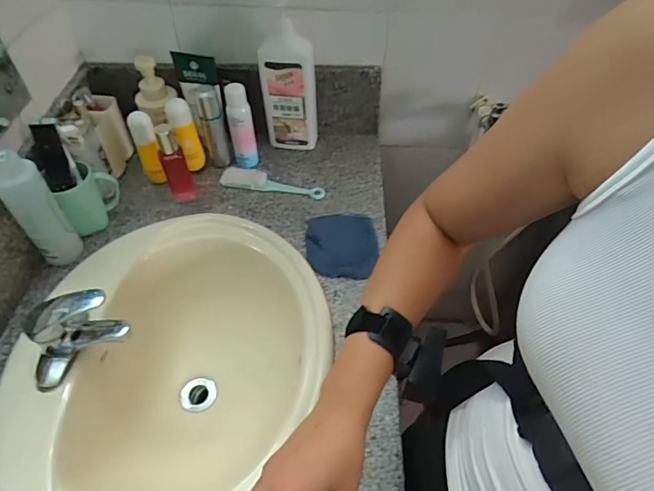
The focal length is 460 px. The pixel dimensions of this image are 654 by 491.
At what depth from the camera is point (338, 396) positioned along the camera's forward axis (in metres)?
0.389

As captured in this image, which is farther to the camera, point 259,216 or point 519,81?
point 519,81

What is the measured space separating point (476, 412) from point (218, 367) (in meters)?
0.490

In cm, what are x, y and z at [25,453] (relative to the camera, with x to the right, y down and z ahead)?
(-37.8, 26.1, 58.9)

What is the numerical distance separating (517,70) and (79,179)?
2.777 feet

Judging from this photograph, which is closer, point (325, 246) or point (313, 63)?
point (325, 246)

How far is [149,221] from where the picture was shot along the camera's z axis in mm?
844

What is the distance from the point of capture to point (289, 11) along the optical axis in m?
0.825

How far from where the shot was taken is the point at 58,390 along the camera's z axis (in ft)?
2.080

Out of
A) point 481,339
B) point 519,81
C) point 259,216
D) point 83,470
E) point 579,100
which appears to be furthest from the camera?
point 481,339

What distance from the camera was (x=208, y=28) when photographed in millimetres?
921

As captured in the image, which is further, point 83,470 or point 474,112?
point 474,112

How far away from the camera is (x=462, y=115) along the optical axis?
3.195 ft

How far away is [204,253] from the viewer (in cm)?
78.7

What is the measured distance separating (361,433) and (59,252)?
0.618 m

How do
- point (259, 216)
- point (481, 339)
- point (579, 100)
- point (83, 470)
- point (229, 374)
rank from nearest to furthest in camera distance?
point (579, 100) → point (83, 470) → point (229, 374) → point (259, 216) → point (481, 339)

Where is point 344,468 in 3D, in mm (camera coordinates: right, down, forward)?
(14, 179, 368)

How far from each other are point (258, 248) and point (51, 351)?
0.328m

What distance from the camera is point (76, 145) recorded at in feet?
2.534

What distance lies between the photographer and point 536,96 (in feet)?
0.934

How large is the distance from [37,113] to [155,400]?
516 mm

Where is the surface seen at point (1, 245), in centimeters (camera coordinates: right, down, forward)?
(-47.7, 0.0, 68.9)

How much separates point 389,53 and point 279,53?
22.2cm
